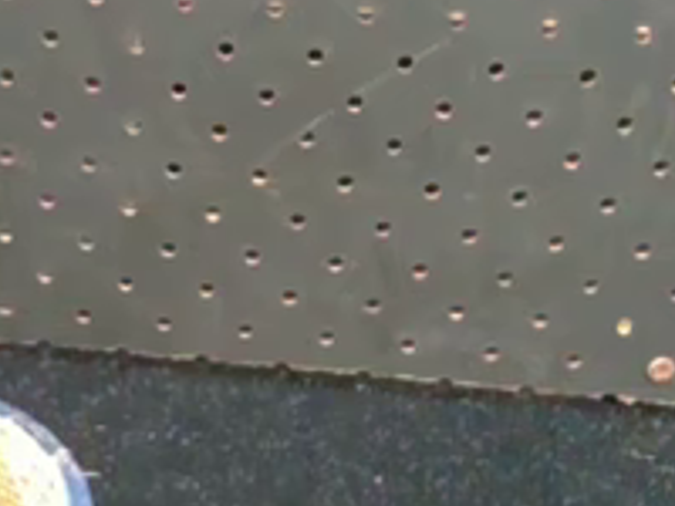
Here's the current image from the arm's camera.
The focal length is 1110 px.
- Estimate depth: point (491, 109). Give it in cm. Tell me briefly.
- Point (491, 109) appears at a camera distance of 32.5 cm.
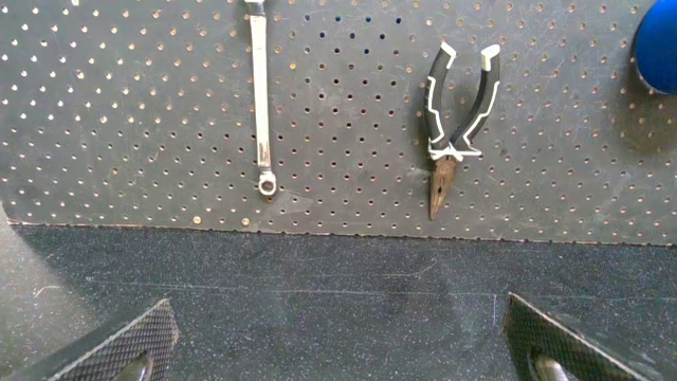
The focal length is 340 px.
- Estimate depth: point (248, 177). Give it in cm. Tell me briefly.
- Point (248, 177) appears at a camera distance of 34.6 cm.
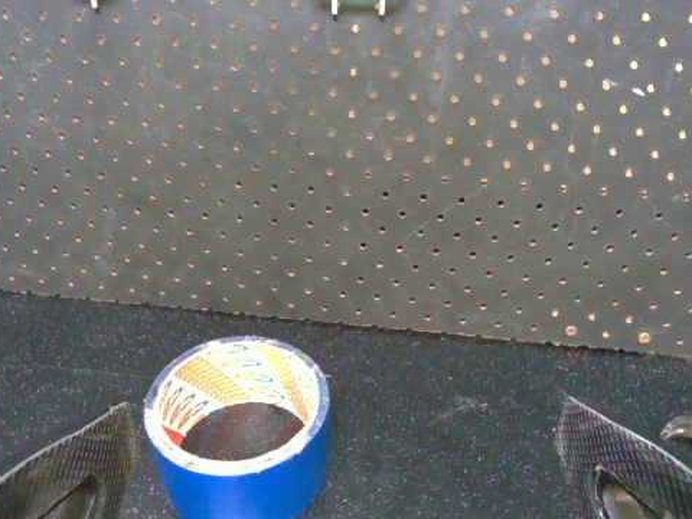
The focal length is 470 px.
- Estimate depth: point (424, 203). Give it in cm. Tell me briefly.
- Point (424, 203) appears at a camera distance of 31.7 cm.
